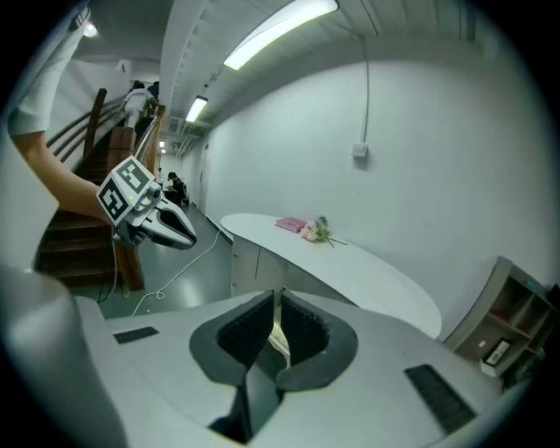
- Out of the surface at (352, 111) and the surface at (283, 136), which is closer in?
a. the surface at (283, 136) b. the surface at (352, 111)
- b
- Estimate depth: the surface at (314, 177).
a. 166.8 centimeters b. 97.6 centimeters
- b
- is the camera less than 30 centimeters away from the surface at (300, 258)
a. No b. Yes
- a
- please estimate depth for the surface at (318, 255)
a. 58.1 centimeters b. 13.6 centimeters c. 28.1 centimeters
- a
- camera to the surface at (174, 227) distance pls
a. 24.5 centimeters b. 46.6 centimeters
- a
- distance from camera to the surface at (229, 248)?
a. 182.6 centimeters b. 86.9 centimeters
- a
